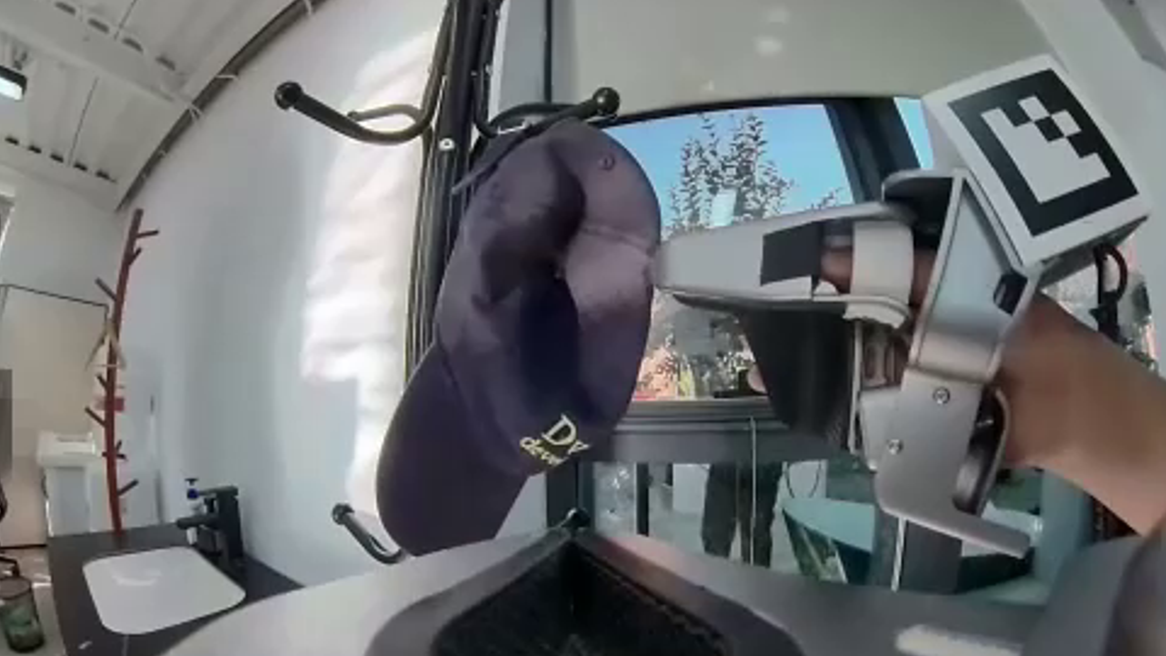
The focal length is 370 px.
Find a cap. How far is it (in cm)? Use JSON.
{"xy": [523, 382], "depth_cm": 17.4}
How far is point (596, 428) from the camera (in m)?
0.190
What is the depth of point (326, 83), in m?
0.785
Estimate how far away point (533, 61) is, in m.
0.715
